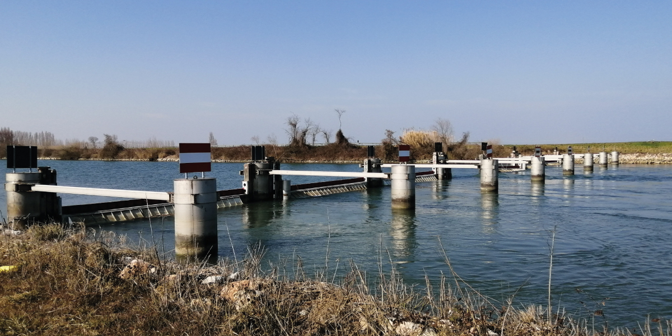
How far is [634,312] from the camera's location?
6.79 m

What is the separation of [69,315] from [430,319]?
3178 millimetres

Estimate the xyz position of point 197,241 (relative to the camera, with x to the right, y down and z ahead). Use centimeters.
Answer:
(-245, 129, 912)

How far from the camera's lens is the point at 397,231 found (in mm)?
13508

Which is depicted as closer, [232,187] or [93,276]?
[93,276]

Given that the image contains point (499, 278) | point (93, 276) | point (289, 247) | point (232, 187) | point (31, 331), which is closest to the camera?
point (31, 331)

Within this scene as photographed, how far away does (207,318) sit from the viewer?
4371mm

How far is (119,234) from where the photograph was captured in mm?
12750

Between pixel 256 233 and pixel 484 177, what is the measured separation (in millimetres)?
13255

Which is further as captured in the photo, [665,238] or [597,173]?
[597,173]

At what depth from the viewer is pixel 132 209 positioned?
15594 millimetres

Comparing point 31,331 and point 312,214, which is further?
point 312,214

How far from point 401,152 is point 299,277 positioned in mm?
10439

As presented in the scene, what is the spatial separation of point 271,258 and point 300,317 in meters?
5.57

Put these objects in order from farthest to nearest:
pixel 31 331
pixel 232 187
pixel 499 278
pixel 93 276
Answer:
pixel 232 187, pixel 499 278, pixel 93 276, pixel 31 331

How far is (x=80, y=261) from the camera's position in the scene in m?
5.96

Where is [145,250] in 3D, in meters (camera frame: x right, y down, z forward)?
(-2.62, 1.14, 7.11)

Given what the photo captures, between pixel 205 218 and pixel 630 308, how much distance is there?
264 inches

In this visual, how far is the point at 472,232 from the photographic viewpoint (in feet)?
43.1

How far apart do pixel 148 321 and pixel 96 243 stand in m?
2.80

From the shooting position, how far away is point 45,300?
5.02 metres

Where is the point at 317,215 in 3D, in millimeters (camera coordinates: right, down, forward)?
(-612, 1545, 16859)

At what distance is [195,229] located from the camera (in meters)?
9.07
